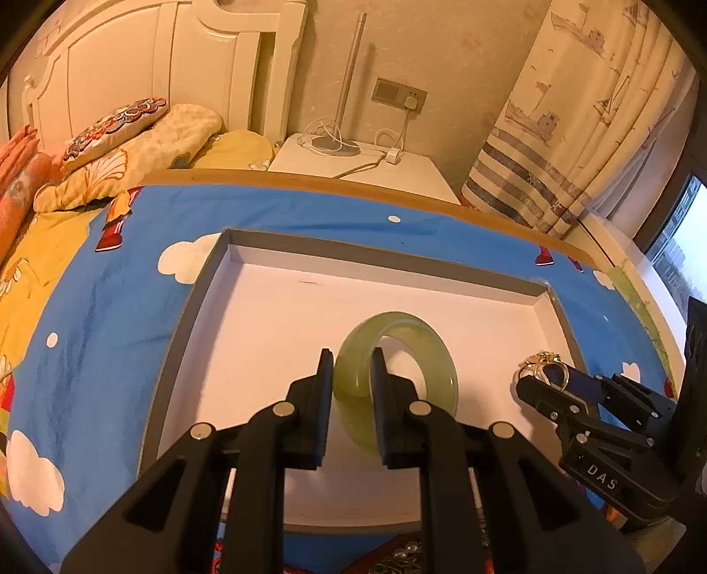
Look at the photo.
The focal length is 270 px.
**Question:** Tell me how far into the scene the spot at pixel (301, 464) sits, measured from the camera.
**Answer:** I'd estimate 0.063 meters.

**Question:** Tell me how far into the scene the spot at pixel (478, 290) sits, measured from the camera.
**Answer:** I'd estimate 0.215 meters.

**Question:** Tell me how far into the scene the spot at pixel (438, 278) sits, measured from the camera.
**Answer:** I'd estimate 0.208 meters.

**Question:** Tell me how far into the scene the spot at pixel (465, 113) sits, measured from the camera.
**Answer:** I'd estimate 0.757 meters.

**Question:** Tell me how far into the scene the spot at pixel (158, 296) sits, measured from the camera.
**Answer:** I'd estimate 0.157 meters.

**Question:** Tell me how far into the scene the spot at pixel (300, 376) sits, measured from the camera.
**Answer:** I'd estimate 0.150 meters.

